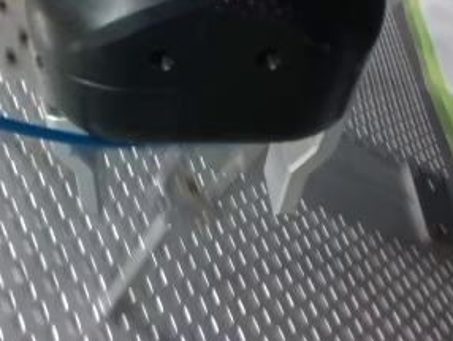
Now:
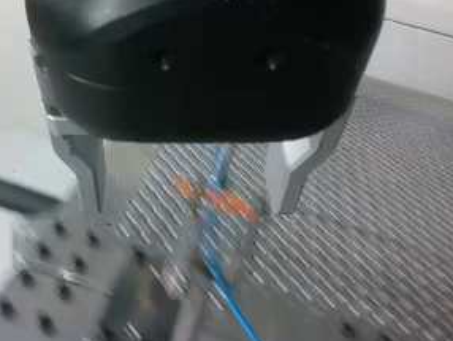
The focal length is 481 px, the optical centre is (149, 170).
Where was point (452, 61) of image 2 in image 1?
out of view
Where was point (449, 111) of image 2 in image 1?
out of view
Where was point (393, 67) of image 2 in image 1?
out of view
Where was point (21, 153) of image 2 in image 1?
out of view
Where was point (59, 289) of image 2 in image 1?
out of view
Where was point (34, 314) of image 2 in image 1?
out of view
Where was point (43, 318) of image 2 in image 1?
out of view
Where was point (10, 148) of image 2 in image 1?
out of view
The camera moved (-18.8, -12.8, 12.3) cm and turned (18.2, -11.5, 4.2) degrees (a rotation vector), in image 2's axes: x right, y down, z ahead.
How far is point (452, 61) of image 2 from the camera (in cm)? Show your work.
In image 1: out of view, so can't triangulate
Depth by eye: about 123.6 cm
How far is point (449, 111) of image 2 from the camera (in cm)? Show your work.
In image 1: out of view, so can't triangulate
Depth by eye: about 85.6 cm
